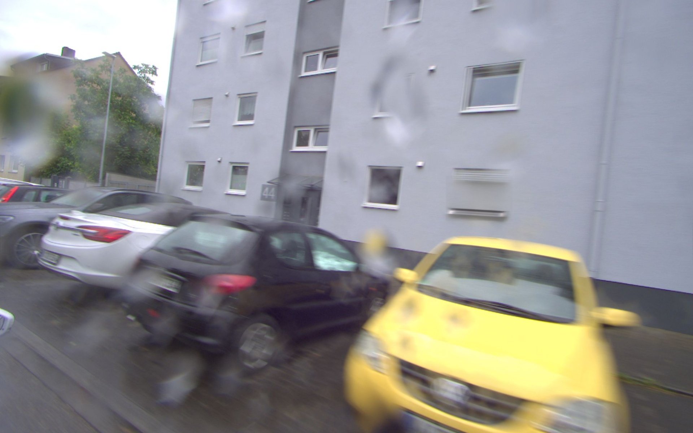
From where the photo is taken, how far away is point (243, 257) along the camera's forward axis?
3.25 metres

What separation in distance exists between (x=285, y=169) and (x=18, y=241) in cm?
846

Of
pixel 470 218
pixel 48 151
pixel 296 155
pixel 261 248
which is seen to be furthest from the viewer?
pixel 48 151

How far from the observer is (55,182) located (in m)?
23.7

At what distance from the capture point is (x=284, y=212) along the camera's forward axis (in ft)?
44.5

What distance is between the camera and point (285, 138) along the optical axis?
13.3m

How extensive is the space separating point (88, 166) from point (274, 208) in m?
15.8

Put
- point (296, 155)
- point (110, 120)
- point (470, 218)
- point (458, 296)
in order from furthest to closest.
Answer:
point (110, 120) → point (296, 155) → point (470, 218) → point (458, 296)

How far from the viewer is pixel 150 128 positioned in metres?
21.5

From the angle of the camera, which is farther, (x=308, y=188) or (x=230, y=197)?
(x=230, y=197)

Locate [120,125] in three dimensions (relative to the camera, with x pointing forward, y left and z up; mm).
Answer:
(20452, 13104, 5563)

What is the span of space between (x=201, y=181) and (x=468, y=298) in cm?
1455

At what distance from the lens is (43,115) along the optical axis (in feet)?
81.6

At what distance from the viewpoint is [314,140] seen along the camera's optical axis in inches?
513

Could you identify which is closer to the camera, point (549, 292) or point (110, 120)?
point (549, 292)

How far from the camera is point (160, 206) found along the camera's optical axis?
5.28 meters

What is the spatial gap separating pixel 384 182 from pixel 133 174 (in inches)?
627

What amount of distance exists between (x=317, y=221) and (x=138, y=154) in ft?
47.4

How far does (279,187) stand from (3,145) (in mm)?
30404

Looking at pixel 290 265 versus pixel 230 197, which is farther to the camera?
pixel 230 197

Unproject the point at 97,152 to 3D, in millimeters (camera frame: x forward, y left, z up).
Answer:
(20650, 14532, 4128)

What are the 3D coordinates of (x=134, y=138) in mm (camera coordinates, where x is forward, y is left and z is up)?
(20896, 12525, 4949)

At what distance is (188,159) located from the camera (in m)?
16.2
